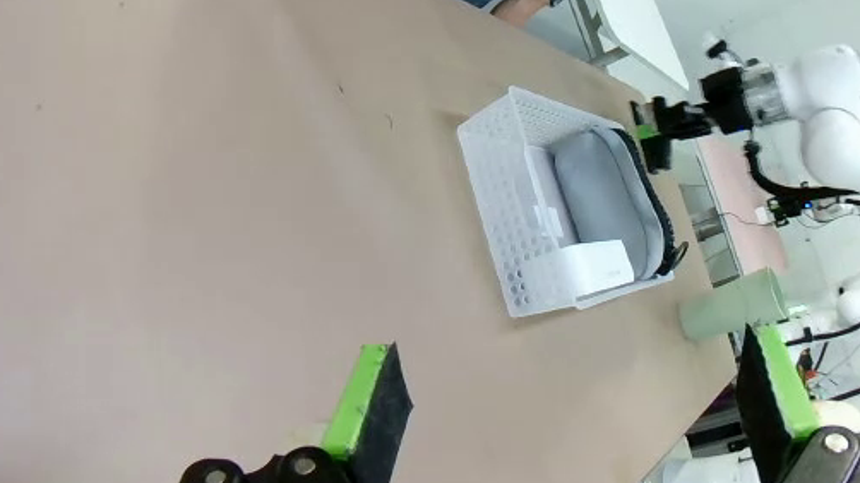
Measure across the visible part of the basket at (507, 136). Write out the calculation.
Physical size ≈ 21.4 cm
Opposite edges: (521, 90), (593, 304)
Size in pixels = √((593 - 521)² + (304 - 90)²) = 226 px
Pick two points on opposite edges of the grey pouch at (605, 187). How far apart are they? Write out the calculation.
Physical size ≈ 18.8 cm
Opposite edges: (577, 133), (651, 276)
Size in pixels = √((651 - 577)² + (276 - 133)²) = 161 px
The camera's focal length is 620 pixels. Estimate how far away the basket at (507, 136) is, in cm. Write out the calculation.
Distance from the camera = focal length · physical size / size in pixels = 620 · 21.4 / 226 = 58.7 cm
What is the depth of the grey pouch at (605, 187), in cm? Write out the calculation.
Distance from the camera = focal length · physical size / size in pixels = 620 · 18.8 / 161 = 72.4 cm
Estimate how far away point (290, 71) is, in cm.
44.2
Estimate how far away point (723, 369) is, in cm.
103.9
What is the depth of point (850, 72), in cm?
77.1
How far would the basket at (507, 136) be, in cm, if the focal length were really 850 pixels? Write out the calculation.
Distance from the camera = focal length · physical size / size in pixels = 850 · 21.4 / 226 = 80.5 cm
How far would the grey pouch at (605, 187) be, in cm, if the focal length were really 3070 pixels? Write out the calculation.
Distance from the camera = focal length · physical size / size in pixels = 3070 · 18.8 / 161 = 358.5 cm
